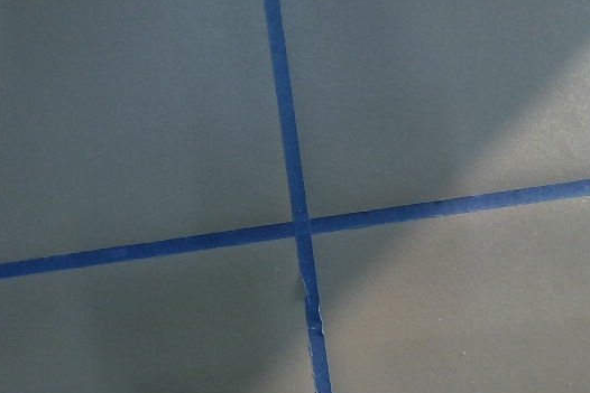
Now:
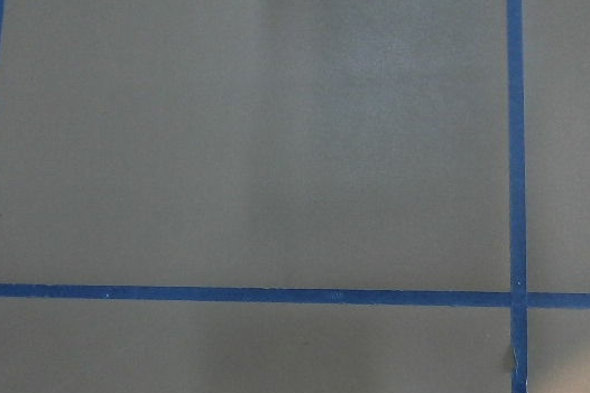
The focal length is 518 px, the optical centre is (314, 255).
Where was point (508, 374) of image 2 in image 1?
[301, 304]
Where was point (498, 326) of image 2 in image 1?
[285, 258]
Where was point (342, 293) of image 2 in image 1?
[126, 250]
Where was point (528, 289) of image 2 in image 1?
[310, 216]
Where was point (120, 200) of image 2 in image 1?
out of view
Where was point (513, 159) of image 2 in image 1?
[278, 85]
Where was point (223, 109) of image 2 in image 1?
out of view
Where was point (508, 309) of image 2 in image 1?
[293, 239]
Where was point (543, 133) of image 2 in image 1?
[305, 54]
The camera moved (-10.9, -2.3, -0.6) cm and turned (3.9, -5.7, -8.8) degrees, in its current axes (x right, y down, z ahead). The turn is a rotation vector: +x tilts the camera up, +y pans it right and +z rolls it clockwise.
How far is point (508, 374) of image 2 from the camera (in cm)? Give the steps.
Match in image 1: (301, 304)
Lens distortion: small
Corrected for the turn = (301, 304) rotated by (-3.9, 5.7, 8.8) degrees = (342, 341)
Shift in x = 342 - 508 = -166 px
Pixels from centre = 342 - 314 = 28 px
Depth = (focal length * move right - pixels from centre * move ahead) / shift = (518 * (-10.9) - 28 * (-0.6)) / (-166) = (-5646.2 - (-16.8)) / (-166) = -5629.4 / (-166) = 33.9 cm
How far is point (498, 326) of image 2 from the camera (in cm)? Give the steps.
Match in image 1: (285, 258)
Lens distortion: small
Corrected for the turn = (285, 258) rotated by (-3.9, 5.7, 8.8) degrees = (334, 293)
Shift in x = 334 - 498 = -164 px
Pixels from centre = 334 - 314 = 20 px
Depth = (focal length * move right - pixels from centre * move ahead) / shift = (518 * (-10.9) - 20 * (-0.6)) / (-164) = (-5646.2 - (-12)) / (-164) = -5634.2 / (-164) = 34.4 cm
